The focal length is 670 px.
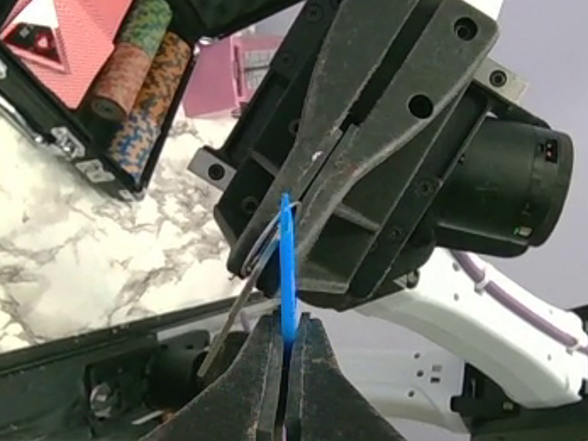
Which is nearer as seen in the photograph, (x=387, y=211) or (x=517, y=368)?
(x=387, y=211)

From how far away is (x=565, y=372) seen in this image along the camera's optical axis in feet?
1.415

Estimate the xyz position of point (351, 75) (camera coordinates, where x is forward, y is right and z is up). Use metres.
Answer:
(0.195, 0.017, 0.042)

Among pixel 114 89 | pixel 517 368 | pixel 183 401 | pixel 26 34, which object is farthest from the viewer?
pixel 183 401

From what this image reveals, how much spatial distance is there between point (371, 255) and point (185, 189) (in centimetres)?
57.5

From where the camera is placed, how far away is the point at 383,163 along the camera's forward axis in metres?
0.217

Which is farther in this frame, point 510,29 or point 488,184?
point 510,29

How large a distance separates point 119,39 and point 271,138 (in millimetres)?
467

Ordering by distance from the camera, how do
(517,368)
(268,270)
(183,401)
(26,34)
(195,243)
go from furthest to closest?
1. (195,243)
2. (183,401)
3. (26,34)
4. (517,368)
5. (268,270)

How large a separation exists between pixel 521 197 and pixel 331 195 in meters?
0.151

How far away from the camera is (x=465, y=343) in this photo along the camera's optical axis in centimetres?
41.7

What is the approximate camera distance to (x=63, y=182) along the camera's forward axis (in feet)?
1.987

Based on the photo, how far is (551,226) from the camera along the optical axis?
0.289 meters

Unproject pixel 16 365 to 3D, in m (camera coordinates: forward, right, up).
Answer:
(0.553, -0.230, -0.120)

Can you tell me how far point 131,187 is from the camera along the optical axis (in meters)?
0.625

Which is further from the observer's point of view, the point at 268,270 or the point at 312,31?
the point at 312,31

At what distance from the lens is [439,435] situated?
2.851 feet

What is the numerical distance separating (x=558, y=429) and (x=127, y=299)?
1.398ft

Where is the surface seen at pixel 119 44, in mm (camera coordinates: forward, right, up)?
(632, -163, 164)

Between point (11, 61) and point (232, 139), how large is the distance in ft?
1.122

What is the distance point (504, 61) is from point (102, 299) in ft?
1.785

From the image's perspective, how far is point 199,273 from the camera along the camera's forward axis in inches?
31.39

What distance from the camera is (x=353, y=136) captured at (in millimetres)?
182
